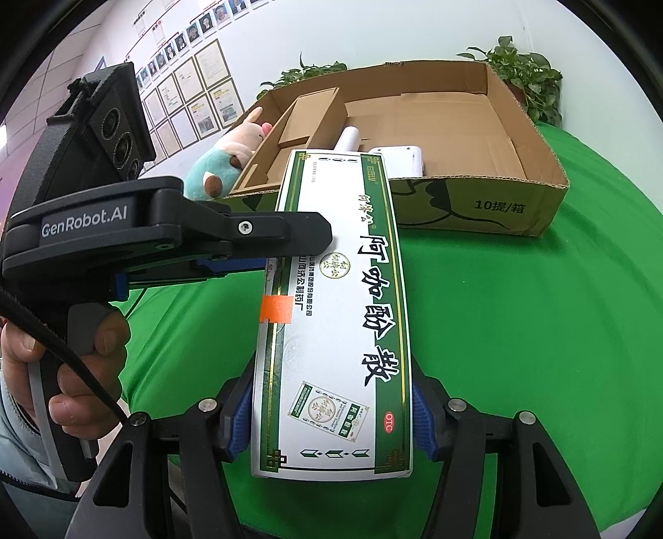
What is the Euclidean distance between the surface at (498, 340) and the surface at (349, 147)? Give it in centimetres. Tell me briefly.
The surface at (498, 340) and the surface at (349, 147) sit about 27.2 centimeters from each other.
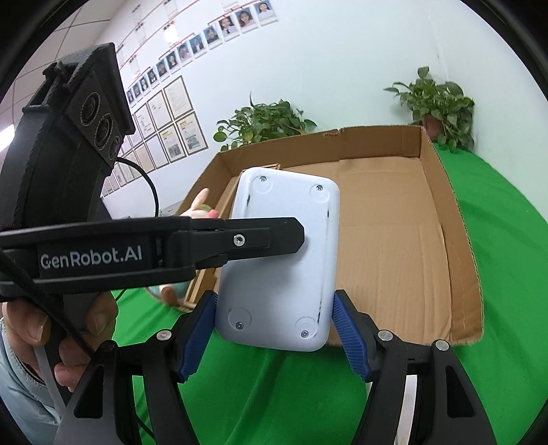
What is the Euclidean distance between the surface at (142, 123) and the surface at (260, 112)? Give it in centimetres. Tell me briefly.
The surface at (142, 123) and the surface at (260, 112) sit about 131.7 centimeters from each other.
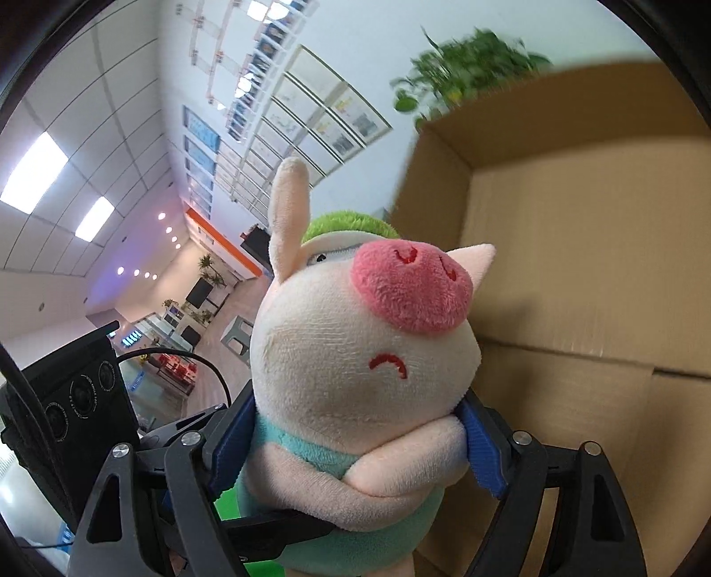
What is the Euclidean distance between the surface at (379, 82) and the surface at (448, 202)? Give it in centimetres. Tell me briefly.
The surface at (379, 82) and the surface at (448, 202) sit about 106.2 centimeters from each other.
